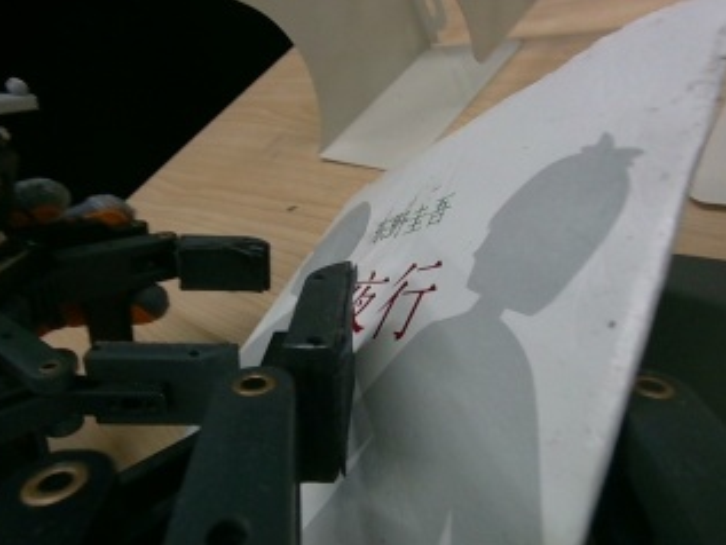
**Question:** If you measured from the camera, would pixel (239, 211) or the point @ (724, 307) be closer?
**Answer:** The point @ (724, 307).

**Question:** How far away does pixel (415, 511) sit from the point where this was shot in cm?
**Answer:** Approx. 7.7 cm.

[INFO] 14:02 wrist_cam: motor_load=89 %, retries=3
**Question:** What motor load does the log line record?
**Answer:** The log line records a motor load of 89 %.

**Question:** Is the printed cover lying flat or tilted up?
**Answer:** It is tilted up.

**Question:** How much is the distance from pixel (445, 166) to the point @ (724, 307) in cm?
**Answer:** Approx. 9.8 cm.

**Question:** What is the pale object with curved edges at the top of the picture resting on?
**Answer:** It is resting on the light wood-look tabletop.

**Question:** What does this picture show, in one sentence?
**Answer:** Black robot gripper parts are beside a white book cover with grey human silhouettes and Chinese characters, with a wood-look table behind.

